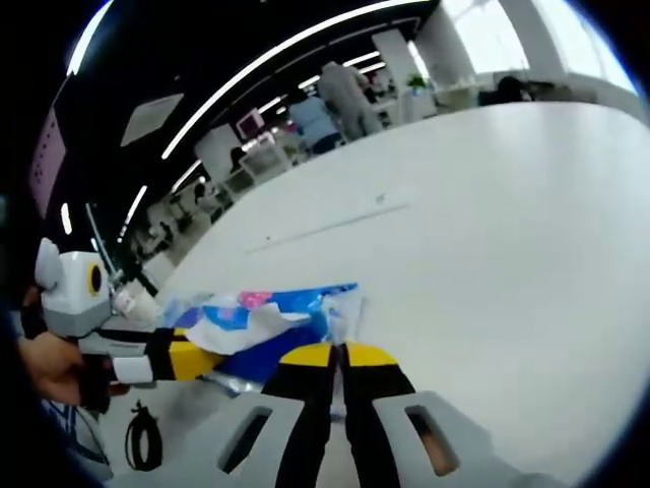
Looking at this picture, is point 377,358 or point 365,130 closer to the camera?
point 377,358

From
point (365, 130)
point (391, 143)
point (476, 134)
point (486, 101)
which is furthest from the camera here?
point (365, 130)

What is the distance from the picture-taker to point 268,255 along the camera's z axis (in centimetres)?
32.0

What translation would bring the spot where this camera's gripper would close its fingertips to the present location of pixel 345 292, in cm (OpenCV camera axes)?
(-0.3, -2.2, 3.2)

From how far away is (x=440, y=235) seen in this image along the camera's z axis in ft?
0.614

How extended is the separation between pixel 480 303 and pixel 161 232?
5.854 meters

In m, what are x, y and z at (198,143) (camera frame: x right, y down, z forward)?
(-3.403, -2.595, 4.110)

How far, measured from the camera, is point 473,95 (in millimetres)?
1763

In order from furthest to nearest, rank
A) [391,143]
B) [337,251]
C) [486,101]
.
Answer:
1. [486,101]
2. [391,143]
3. [337,251]

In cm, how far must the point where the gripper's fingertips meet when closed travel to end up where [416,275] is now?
7.5

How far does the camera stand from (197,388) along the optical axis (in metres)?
0.159

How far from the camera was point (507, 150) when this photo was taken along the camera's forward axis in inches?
9.52

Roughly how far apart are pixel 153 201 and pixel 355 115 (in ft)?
17.169

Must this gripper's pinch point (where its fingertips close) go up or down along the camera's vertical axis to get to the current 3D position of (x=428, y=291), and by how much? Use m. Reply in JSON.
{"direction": "up", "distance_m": 0.023}

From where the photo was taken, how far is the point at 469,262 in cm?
14.7

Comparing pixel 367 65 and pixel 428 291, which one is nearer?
pixel 428 291

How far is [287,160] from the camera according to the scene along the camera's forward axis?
2.204m

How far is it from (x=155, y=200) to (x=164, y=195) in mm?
270

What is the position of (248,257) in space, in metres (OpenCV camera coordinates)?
(-0.150, 0.016, 0.350)

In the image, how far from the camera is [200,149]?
13.771ft

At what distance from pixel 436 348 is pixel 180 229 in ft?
18.872

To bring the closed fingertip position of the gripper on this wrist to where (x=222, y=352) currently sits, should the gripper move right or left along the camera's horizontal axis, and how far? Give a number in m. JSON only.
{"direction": "left", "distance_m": 0.095}

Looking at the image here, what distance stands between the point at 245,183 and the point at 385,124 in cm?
195.1

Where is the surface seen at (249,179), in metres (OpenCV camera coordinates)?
(-1.029, -0.823, 2.347)

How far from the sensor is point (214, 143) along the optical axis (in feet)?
14.140

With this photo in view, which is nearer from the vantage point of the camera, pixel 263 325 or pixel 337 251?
pixel 263 325

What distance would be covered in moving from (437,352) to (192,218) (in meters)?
5.645
